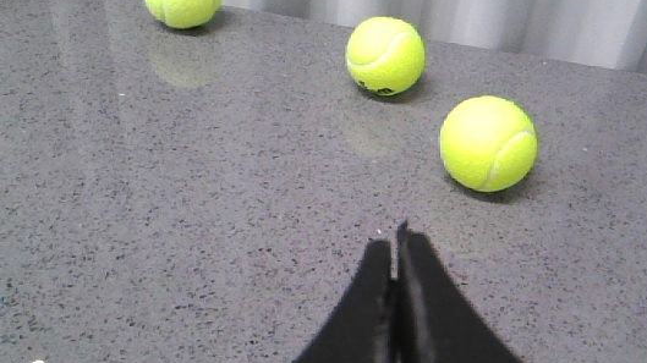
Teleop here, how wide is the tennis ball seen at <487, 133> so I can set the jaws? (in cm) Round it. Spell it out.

Six centimetres

